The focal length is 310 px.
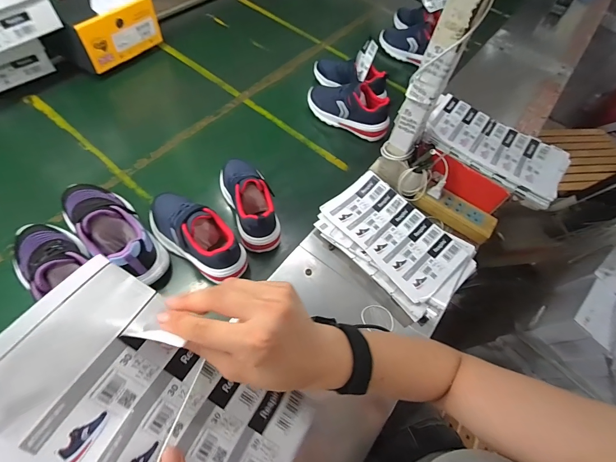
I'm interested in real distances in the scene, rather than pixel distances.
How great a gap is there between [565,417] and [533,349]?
0.83 meters

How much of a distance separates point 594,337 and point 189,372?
916 mm

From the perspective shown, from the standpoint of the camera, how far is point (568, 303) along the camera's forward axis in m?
0.84

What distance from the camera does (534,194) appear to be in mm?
534

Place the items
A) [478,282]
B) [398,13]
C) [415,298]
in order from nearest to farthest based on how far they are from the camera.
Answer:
[415,298]
[398,13]
[478,282]

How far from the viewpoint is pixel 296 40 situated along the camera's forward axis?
3.122 ft

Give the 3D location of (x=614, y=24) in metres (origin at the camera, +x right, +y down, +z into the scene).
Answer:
(1.623, -1.093, 1.659)

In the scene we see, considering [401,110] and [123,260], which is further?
[401,110]

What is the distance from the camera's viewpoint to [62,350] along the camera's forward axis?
209 millimetres

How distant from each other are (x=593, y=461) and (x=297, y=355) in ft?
0.65

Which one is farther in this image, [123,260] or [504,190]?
[504,190]

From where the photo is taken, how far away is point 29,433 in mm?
191

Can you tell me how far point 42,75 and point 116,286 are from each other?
78.2 cm

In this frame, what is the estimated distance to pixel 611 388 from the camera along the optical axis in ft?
2.47

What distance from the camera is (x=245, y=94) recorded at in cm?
79.8

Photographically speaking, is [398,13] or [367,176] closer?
[367,176]

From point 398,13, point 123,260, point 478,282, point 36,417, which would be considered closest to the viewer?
point 36,417

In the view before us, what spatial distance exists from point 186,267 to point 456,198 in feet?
1.76

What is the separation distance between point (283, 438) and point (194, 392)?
0.310ft

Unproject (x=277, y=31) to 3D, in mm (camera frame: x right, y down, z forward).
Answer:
(-92, -609, 959)

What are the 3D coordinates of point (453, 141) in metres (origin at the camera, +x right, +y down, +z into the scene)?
(0.269, -0.167, 0.581)

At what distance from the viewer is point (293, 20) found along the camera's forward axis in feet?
4.40

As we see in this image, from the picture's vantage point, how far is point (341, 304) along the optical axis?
528 millimetres
